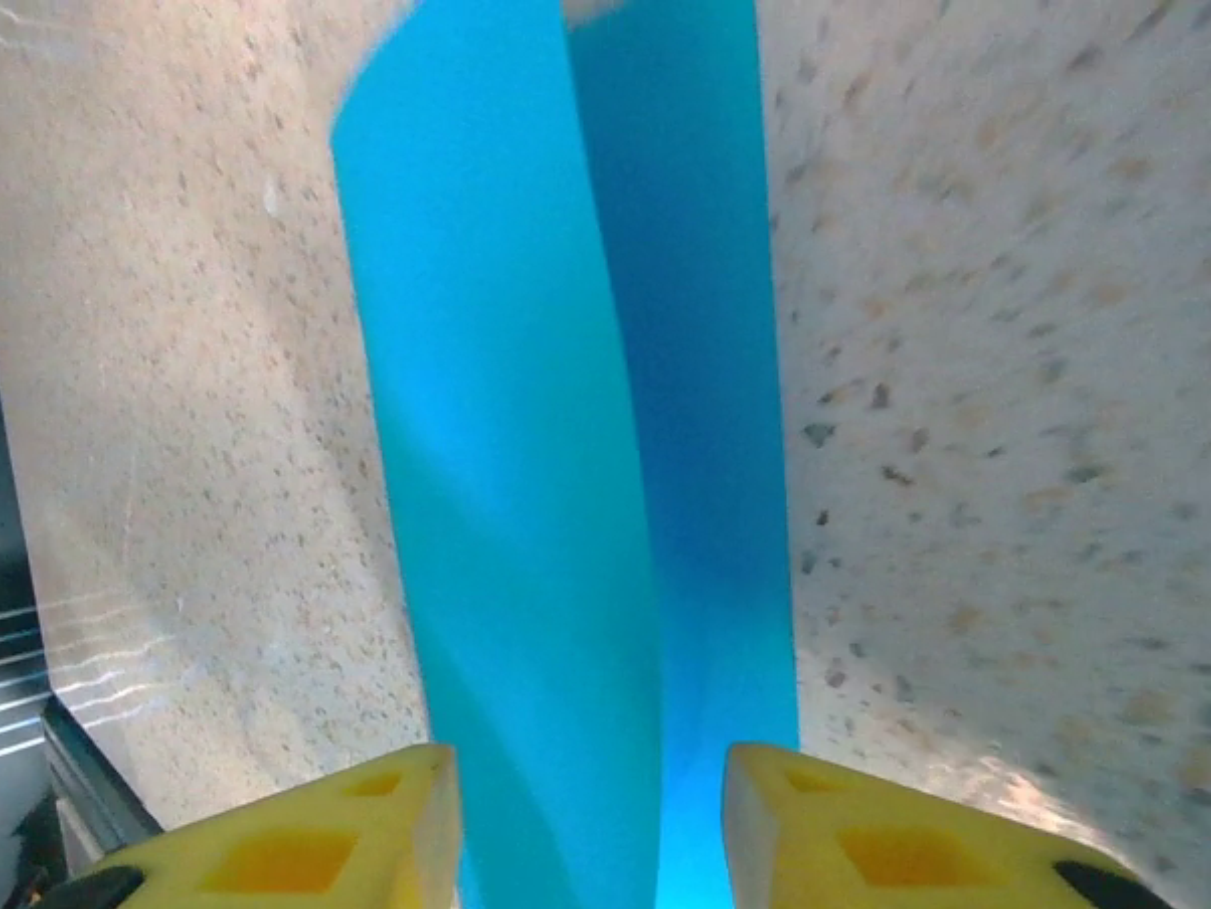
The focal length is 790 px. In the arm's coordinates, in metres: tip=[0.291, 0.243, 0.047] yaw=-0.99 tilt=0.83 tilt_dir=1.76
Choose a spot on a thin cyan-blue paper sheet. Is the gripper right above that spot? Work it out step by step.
Thin cyan-blue paper sheet: at (556, 192)
Spot straight below the gripper: (764, 688)
Error right in the image ≈ -0.040 m
Error up in the image ≈ 0.077 m
Image right, in the arm's axes = (cos(yaw), sin(yaw)) = (cos(-0.99), sin(-0.99)) = (0.549, -0.836)
Image up, in the arm's axes = (-sin(yaw), cos(yaw)) = (0.836, 0.549)
Move = error right · image right + error up · image up = -0.040 · (0.549, -0.836) + 0.077 · (0.836, 0.549) = (0.042, 0.076) m
New position = tip + move = (0.291, 0.243) + (0.042, 0.076) = (0.333, 0.319) m
Length of the move = √(0.042² + 0.076²) = 0.087 m
Lined up (within 0.02 m)? 0.087 ≥ 0.02, so no
